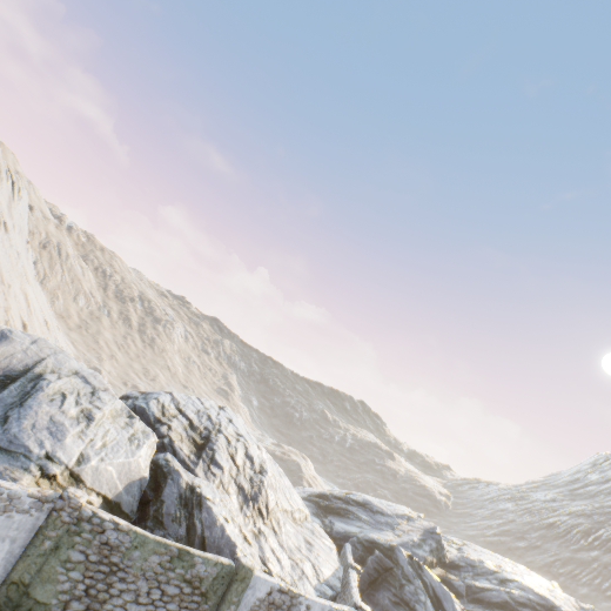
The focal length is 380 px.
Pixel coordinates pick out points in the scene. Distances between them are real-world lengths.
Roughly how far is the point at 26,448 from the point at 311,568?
15774 mm

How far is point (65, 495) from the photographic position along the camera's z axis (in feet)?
37.5

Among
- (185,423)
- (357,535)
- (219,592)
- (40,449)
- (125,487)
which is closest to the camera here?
(40,449)

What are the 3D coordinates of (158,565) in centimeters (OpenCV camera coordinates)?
(-470, 826, 1248)

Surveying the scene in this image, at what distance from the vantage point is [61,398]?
1478 cm

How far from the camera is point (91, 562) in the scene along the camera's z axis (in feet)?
38.2

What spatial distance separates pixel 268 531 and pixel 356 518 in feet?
47.0

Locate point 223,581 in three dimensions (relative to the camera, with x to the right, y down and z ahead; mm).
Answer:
(-2781, 9350, 13372)

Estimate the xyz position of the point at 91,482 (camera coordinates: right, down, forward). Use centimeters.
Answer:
(-744, 609, 1342)

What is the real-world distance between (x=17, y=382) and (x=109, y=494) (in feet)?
18.0

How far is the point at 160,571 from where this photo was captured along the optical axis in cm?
1251

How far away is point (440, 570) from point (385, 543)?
8183 mm

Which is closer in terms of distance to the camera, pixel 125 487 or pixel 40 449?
pixel 40 449

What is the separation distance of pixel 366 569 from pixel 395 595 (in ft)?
7.02

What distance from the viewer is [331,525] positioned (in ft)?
99.1

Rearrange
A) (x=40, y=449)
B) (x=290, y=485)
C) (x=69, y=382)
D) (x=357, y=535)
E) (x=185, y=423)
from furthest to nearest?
1. (x=290, y=485)
2. (x=357, y=535)
3. (x=185, y=423)
4. (x=69, y=382)
5. (x=40, y=449)

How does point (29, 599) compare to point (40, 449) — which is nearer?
point (29, 599)

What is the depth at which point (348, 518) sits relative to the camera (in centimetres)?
3277

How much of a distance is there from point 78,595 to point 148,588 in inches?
77.2

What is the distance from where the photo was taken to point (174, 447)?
64.8 feet

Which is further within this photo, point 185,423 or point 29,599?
point 185,423

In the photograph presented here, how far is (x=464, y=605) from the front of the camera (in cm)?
2842

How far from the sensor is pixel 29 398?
13.8 meters
